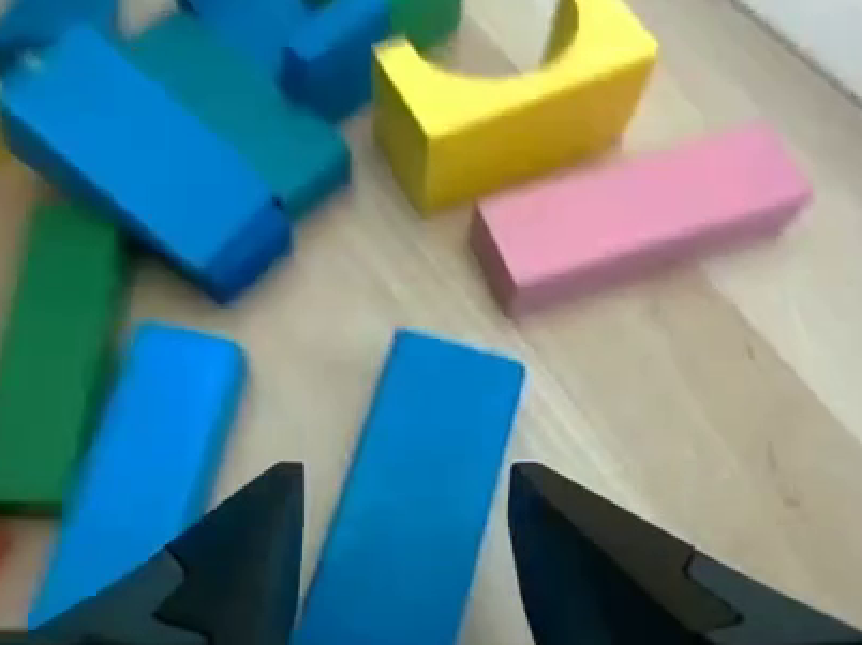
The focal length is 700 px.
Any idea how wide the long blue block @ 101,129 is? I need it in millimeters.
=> 31 millimeters
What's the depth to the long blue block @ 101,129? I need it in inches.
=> 6.2 inches
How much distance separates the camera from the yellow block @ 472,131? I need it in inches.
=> 6.2 inches
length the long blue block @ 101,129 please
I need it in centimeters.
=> 7.1 centimeters
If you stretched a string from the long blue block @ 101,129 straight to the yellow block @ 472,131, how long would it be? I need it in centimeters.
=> 8.4 centimeters
